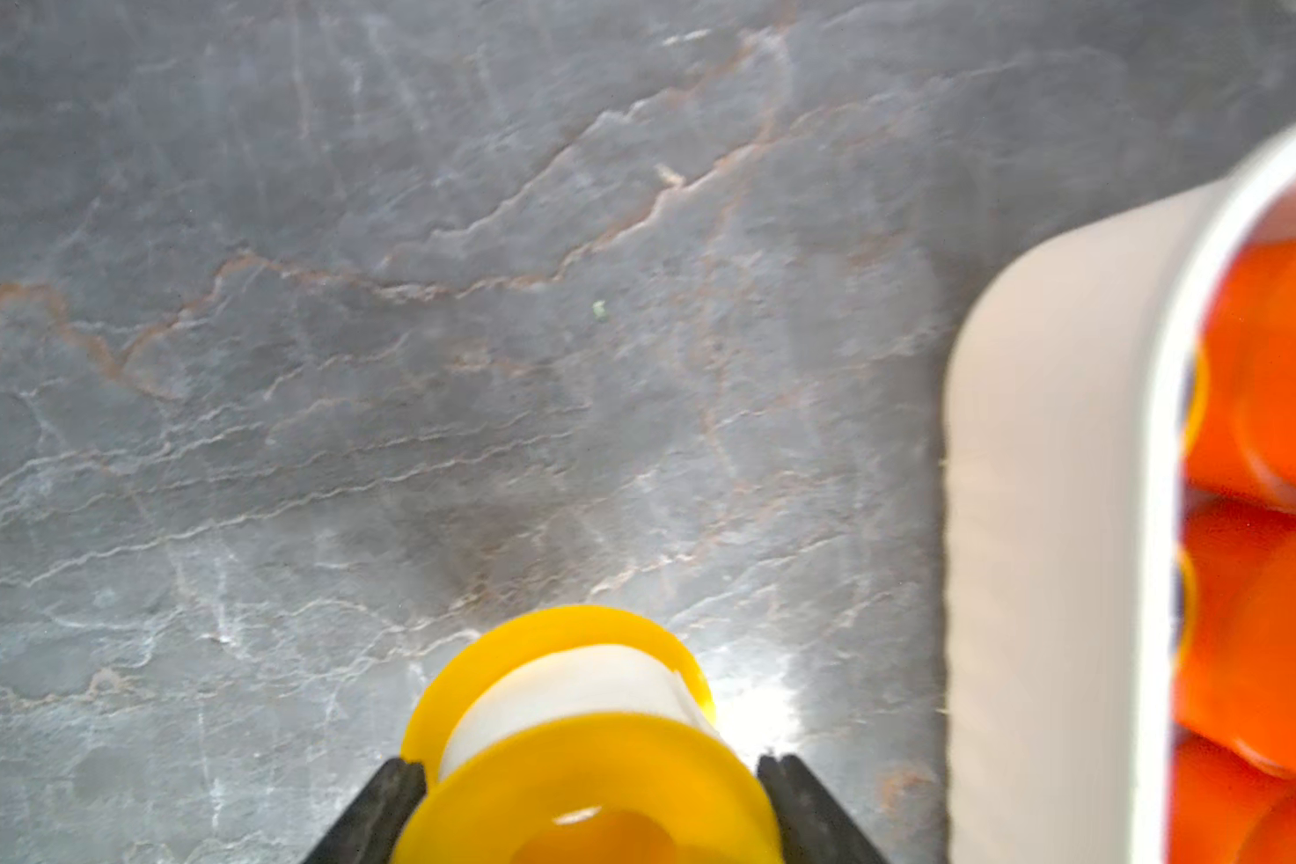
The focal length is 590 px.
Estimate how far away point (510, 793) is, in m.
0.074
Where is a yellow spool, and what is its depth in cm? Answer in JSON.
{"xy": [602, 828], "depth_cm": 8.1}
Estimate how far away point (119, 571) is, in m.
0.136
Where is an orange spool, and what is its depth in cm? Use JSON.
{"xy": [1229, 795], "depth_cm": 17.4}
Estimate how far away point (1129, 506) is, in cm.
10.3
